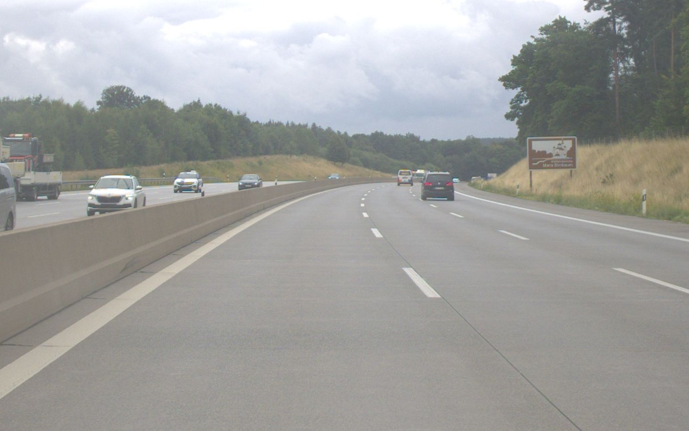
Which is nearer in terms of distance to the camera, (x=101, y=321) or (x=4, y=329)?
(x=4, y=329)

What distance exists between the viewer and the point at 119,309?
55.6 feet

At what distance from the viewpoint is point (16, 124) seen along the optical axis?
7316 cm

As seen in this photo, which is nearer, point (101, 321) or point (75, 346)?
point (75, 346)

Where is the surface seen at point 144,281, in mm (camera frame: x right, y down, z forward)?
(-2737, 896, 21142)

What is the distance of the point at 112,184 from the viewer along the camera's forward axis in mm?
58741

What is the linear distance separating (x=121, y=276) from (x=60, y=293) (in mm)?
4478

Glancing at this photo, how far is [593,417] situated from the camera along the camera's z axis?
981 centimetres

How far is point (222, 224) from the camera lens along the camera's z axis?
3856 cm

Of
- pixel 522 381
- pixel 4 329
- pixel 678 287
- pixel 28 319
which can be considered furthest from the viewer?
pixel 678 287

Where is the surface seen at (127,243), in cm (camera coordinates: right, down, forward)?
(-307, 40, 2181)

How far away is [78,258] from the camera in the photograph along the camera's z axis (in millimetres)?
17729

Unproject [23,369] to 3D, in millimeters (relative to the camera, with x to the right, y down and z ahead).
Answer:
(-2468, 1171, 11840)

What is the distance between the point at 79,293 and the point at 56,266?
925 millimetres

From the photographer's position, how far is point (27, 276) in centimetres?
1471

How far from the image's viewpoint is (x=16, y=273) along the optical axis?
14.2 metres

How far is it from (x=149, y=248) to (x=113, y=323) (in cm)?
847

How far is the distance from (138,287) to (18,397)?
31.9 feet

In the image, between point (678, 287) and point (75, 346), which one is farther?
point (678, 287)

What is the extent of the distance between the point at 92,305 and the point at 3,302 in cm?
394

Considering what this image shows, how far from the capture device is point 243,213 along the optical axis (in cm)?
4529

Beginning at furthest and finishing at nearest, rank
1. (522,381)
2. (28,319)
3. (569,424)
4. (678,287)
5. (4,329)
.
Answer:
(678,287) > (28,319) > (4,329) > (522,381) > (569,424)

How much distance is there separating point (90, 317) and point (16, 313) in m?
2.39
